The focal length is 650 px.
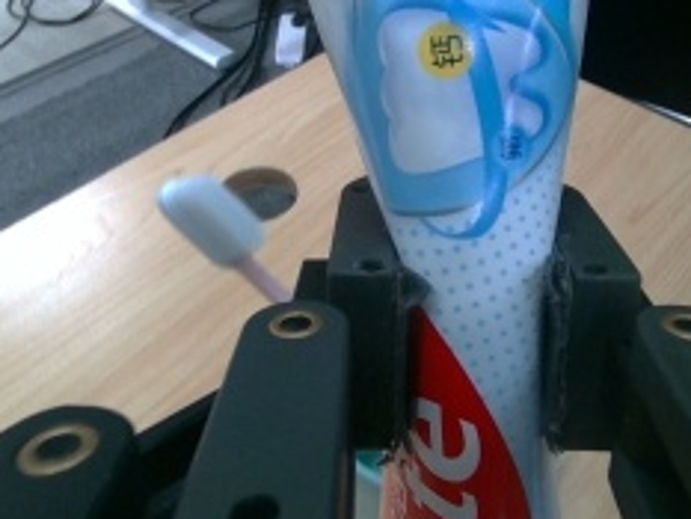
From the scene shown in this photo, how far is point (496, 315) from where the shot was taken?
8.4 centimetres

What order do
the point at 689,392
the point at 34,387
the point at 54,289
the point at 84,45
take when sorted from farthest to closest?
the point at 84,45, the point at 54,289, the point at 34,387, the point at 689,392

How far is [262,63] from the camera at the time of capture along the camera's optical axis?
1542mm

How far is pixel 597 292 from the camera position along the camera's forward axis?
7.8 cm

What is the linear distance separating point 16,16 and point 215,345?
5.769ft

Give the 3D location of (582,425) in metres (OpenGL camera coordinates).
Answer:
(0.032, -0.022, -0.084)

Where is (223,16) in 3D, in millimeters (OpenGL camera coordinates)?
(-315, 640, -1711)

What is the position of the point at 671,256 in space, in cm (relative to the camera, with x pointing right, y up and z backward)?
(18.9, 0.2, -35.5)

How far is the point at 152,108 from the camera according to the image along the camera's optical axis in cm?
148.6

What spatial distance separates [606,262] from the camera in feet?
0.267

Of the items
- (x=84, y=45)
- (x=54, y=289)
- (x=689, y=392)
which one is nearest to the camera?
(x=689, y=392)

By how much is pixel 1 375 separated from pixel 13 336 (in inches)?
0.87

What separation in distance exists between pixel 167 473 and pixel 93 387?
0.268 m

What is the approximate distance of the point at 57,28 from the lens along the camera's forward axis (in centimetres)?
170.3

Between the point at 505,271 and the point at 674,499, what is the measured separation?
0.033 meters

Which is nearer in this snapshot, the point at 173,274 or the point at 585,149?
the point at 173,274

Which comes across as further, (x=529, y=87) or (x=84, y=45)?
(x=84, y=45)

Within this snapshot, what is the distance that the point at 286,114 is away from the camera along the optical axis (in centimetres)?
45.6

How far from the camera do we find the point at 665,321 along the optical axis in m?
0.074

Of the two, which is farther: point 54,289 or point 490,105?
point 54,289

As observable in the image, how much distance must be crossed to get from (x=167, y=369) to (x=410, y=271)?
0.261 meters

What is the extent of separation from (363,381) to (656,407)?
36 millimetres

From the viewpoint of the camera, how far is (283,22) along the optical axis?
1.592m
